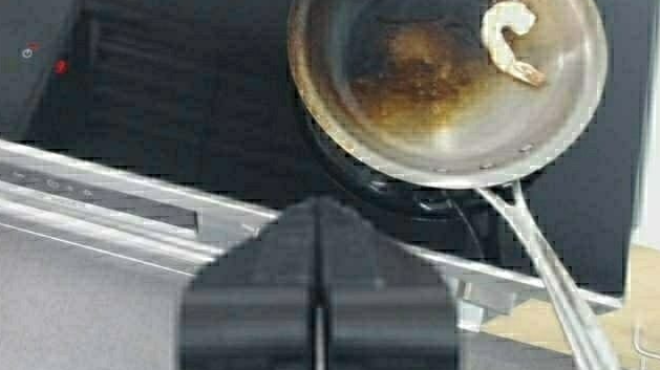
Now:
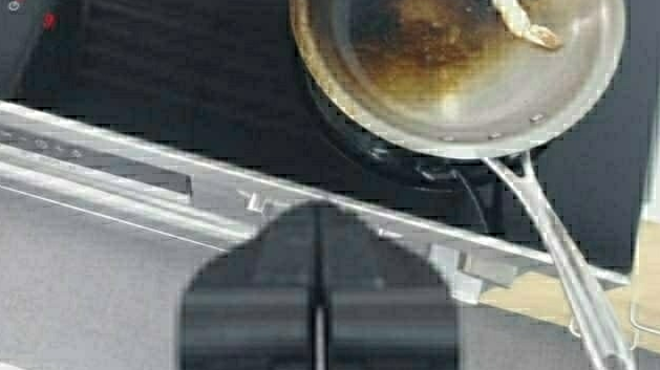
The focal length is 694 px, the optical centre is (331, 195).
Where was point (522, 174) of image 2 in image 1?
[512, 200]
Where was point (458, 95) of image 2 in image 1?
[449, 129]
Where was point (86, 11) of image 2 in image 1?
[94, 53]
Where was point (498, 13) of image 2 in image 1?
[486, 49]
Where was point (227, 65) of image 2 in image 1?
[229, 104]
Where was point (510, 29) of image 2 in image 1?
[496, 64]
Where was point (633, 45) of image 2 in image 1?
[618, 77]
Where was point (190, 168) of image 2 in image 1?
[190, 201]
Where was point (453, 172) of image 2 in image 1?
[448, 202]
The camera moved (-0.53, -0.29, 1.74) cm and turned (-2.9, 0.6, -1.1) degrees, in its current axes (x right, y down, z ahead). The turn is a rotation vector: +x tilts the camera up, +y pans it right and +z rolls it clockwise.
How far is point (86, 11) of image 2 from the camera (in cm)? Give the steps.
Same point in image 1: (94, 53)
Lens distortion: small
With the camera's turn undone = (94, 53) rotated by (2.9, -0.6, 1.1) degrees = (86, 11)
Shift in x = 86 − 86 = 0 px, too small to triangulate
Depth by eye ≈ 45.3 cm
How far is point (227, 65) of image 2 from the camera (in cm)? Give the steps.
Same point in image 1: (229, 104)
Lens distortion: small
With the camera's turn undone = (229, 104) rotated by (2.9, -0.6, 1.1) degrees = (223, 66)
Shift in x = 223 − 227 = -4 px, too small to triangulate
Depth by eye ≈ 44.6 cm
